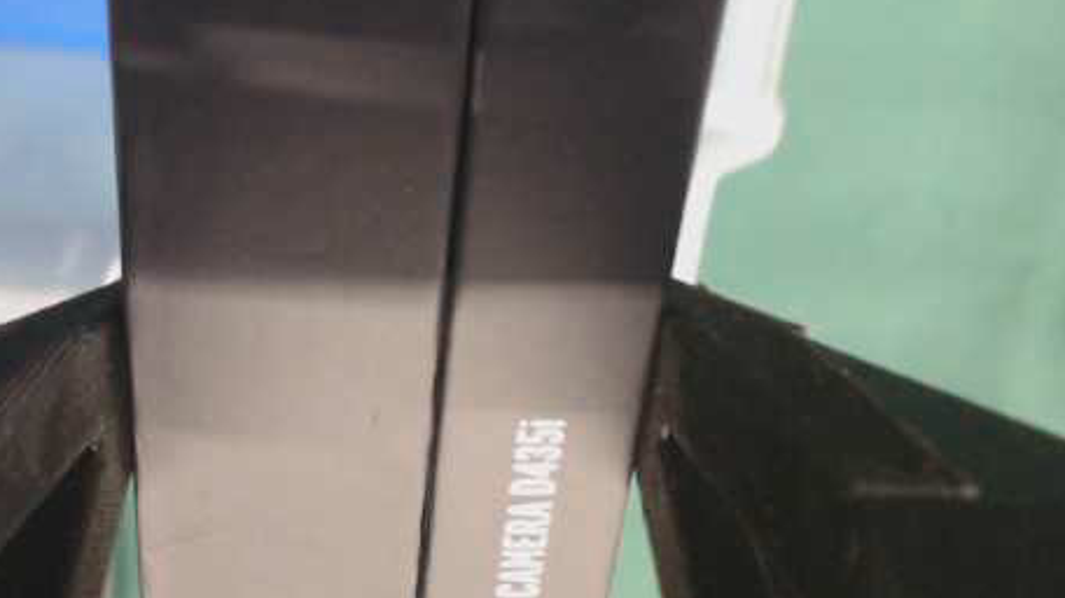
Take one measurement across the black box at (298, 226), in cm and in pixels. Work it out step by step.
True size ~ 2.7 cm
Edges: (122, 226), (447, 226)
Size in pixels = 447 - 122 = 325 px
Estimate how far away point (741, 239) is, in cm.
47.2
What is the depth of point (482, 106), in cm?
12.0
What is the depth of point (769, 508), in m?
0.109
